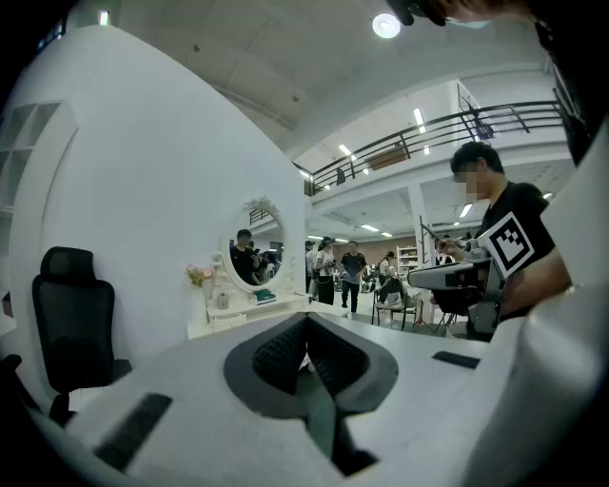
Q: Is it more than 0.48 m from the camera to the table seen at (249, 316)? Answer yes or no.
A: yes
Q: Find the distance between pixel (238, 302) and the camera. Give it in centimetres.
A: 84.7
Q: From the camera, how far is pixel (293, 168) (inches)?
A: 55.1
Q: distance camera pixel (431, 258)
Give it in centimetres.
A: 170.8
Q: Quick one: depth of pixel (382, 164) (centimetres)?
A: 270.7
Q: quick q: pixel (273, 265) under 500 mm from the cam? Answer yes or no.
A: no
